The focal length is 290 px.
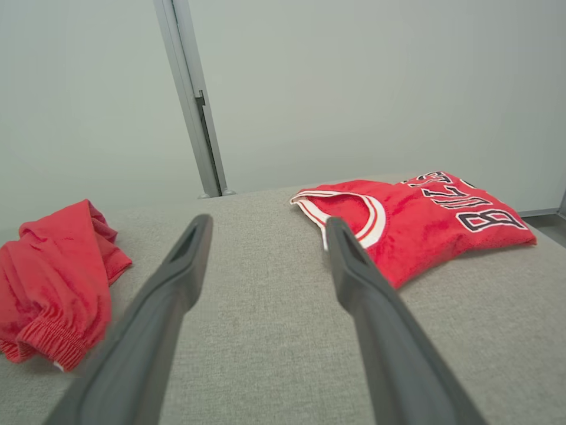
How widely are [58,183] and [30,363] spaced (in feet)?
2.169

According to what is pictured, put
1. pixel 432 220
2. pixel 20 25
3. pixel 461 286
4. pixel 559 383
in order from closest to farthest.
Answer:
pixel 559 383 < pixel 461 286 < pixel 432 220 < pixel 20 25

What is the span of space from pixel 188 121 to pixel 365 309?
688 millimetres

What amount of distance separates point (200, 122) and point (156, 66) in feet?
0.481

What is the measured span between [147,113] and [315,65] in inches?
15.74

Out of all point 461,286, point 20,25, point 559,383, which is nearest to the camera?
point 559,383

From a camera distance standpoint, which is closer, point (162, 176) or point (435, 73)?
point (435, 73)

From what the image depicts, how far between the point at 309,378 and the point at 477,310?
5.68 inches

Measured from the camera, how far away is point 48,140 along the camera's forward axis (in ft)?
2.171

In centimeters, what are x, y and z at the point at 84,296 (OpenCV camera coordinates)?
(-15.4, 6.5, 21.4)

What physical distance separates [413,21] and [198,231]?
708 mm

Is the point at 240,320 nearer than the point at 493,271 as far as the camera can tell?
Yes

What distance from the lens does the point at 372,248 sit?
267 millimetres

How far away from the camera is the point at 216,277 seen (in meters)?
0.282

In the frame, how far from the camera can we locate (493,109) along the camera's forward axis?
2.246ft

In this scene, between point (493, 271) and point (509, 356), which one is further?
point (493, 271)

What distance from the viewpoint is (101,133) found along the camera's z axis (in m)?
0.664

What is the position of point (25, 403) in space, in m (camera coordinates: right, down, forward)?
(-0.186, 0.139, 0.191)

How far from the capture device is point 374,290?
3.02 inches

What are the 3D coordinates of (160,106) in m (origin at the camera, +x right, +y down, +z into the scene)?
(-0.283, -0.245, 0.644)

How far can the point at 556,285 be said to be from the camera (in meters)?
0.245

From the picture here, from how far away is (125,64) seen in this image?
0.597 metres

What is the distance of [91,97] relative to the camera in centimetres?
62.3
